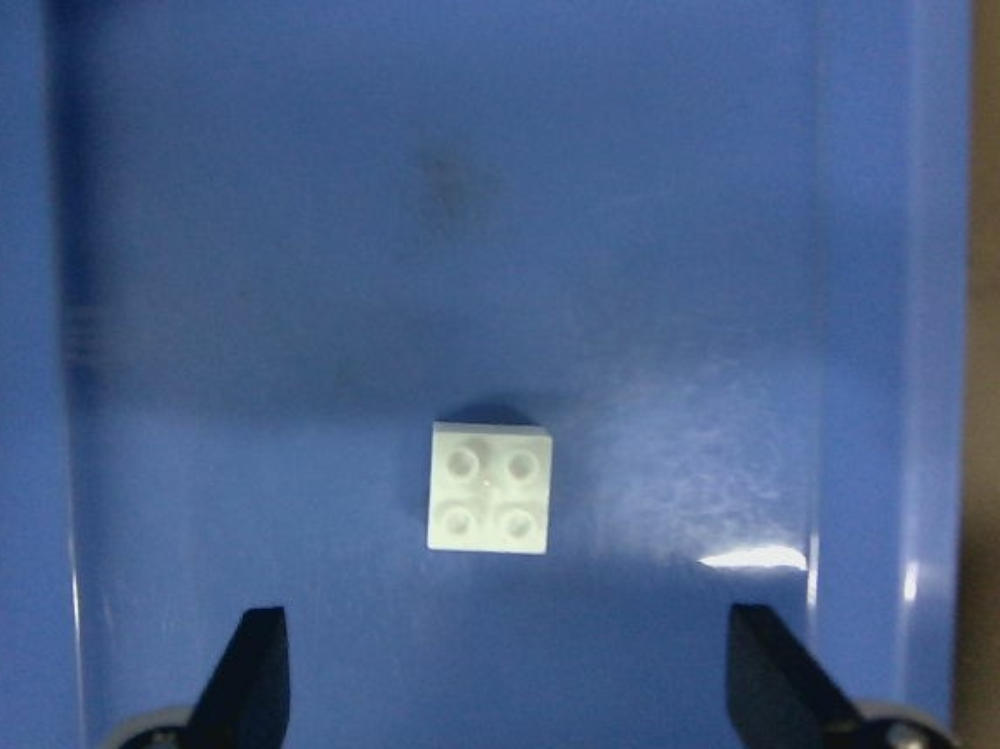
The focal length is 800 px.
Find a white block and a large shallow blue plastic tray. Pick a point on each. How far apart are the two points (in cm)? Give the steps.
White block: at (489, 470), depth: about 23.7 cm
Large shallow blue plastic tray: at (274, 195), depth: about 25.1 cm
Gap in the image plane: about 10.7 cm
Depth gap = 25.1 - 23.7 = 1.4 cm
Distance = sqrt(gap in the image plane^2 + depth gap^2) = sqrt(10.7^2 + 1.4^2) = 10.8 cm
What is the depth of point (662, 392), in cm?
25.7
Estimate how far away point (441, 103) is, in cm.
25.1
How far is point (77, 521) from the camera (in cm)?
25.0
